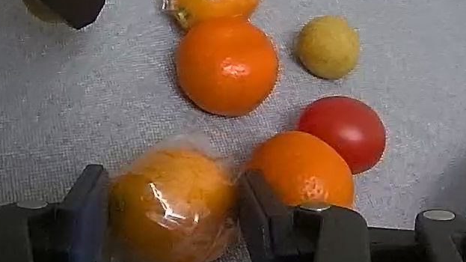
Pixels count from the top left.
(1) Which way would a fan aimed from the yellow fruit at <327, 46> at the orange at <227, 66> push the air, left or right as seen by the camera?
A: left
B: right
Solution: A
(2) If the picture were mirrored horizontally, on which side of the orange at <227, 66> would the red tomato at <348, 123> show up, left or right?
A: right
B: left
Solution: B
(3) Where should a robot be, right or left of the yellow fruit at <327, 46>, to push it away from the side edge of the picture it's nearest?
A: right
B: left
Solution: A
